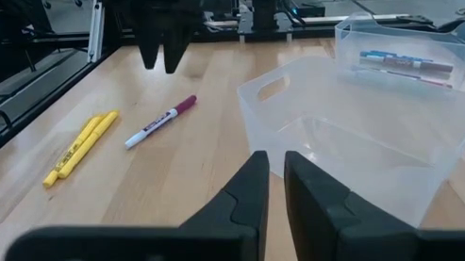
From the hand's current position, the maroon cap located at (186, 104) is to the left.
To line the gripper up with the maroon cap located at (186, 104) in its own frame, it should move 10.1 cm to the left and 8.1 cm down.
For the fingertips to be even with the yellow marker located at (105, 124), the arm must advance 28.4 cm.
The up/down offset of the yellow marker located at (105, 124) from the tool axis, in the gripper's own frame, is 9.2 cm down.
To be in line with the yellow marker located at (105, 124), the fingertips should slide 20.1 cm to the left.
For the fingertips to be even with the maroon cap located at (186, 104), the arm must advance 33.9 cm.
